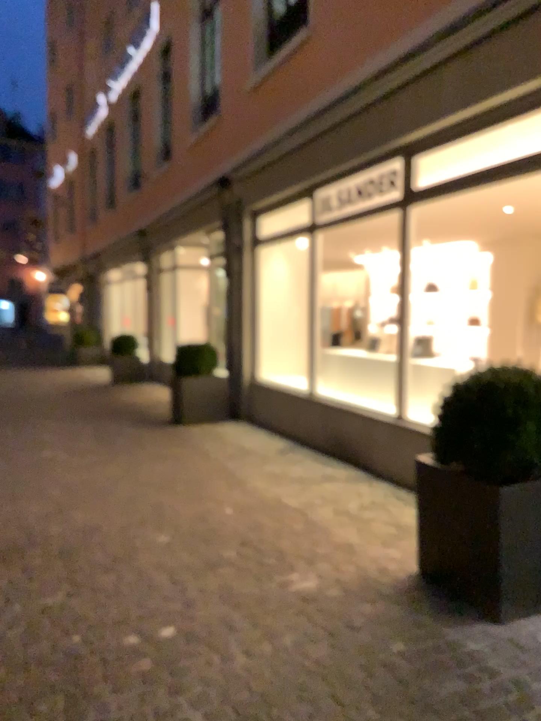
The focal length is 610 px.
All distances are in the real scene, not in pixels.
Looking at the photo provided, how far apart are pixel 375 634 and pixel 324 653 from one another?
252mm

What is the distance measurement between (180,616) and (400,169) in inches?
137

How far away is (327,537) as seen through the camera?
356 centimetres

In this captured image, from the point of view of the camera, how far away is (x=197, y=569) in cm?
320

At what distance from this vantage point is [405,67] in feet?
13.6

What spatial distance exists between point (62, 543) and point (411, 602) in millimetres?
2086

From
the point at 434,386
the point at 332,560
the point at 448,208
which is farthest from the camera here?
the point at 434,386

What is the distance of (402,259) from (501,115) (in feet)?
4.25

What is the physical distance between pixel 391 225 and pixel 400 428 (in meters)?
1.57

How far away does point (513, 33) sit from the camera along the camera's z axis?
3.41 meters

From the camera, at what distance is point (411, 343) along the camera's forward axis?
4.75m

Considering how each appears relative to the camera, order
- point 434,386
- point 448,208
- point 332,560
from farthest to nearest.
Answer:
point 434,386 > point 448,208 > point 332,560

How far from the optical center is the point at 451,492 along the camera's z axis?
2.78 m

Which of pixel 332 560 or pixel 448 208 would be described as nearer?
pixel 332 560

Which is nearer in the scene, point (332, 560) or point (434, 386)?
point (332, 560)

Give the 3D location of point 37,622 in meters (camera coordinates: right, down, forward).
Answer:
(-1.03, 1.19, 2.71)

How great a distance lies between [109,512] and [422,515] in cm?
226

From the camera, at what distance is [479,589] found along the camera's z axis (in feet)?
8.82

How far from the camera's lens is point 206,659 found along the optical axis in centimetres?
235

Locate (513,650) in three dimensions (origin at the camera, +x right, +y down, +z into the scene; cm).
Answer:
(93, 114, 235)

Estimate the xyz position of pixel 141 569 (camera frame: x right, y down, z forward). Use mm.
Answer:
(-678, 1141, 3236)

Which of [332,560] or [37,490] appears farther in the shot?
[37,490]

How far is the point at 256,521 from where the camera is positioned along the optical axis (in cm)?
390
